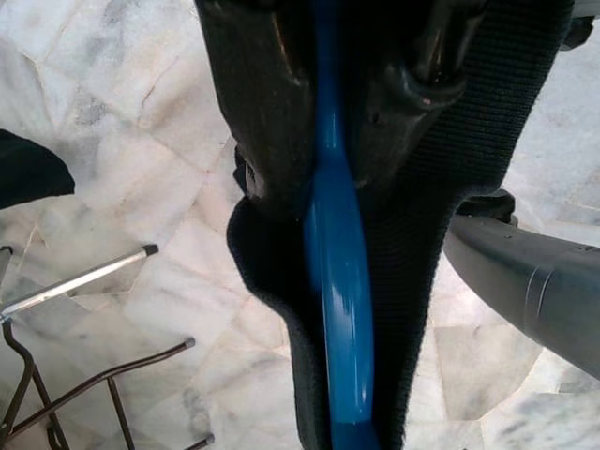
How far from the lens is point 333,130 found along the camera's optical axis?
0.222 ft

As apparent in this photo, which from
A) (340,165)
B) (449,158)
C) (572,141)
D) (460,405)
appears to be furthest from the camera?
(460,405)

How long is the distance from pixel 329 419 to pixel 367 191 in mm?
47

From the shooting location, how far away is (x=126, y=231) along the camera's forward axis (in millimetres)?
959

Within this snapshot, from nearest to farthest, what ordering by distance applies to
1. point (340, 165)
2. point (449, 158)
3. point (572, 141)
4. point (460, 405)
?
point (340, 165) < point (449, 158) < point (572, 141) < point (460, 405)

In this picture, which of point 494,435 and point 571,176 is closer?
point 571,176

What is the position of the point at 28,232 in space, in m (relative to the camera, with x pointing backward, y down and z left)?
(-0.999, 0.005, 0.730)

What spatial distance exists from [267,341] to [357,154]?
1030 mm

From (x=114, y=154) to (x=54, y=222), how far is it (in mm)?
275

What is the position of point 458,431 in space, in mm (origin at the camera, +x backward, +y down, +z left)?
(-1111, 596, -468)

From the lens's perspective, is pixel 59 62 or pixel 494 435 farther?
pixel 494 435

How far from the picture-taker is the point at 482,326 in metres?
0.964

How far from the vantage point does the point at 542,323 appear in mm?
265

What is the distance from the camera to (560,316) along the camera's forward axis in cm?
24.8

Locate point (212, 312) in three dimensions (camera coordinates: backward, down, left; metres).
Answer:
(-1.025, 0.222, 0.242)

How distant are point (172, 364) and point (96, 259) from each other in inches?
14.83

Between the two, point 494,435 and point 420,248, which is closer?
point 420,248

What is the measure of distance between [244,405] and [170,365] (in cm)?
25.6

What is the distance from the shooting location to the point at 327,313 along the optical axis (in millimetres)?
70

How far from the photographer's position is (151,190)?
908 mm

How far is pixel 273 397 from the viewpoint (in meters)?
1.125

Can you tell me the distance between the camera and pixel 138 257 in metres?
0.938

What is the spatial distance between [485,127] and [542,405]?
1.245 metres
